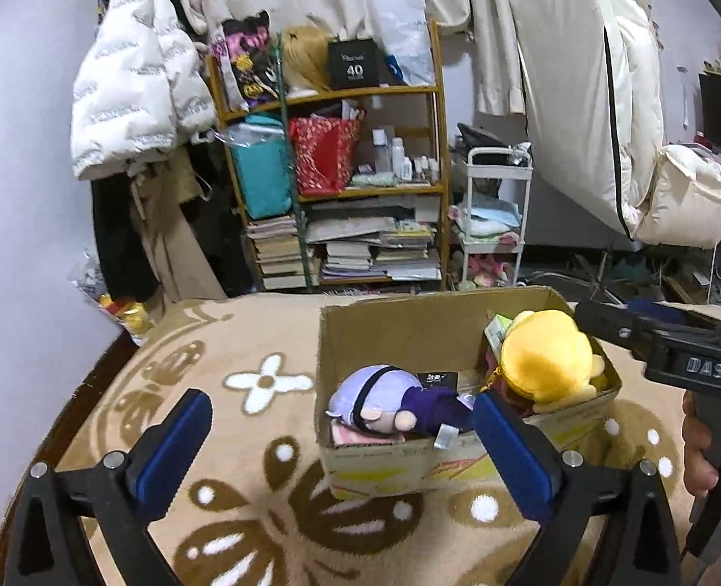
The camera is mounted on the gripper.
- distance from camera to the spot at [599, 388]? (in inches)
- That's 8 in.
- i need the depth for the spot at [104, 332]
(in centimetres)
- Roughly 90 cm from the viewpoint.
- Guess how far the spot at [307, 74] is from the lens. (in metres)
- Looks like 0.79 m.
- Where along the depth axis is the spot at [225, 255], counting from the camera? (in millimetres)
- It's about 1115 mm away.
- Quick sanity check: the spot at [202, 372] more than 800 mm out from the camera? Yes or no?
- No.
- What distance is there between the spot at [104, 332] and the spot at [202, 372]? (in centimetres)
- Straight line: 93 cm.
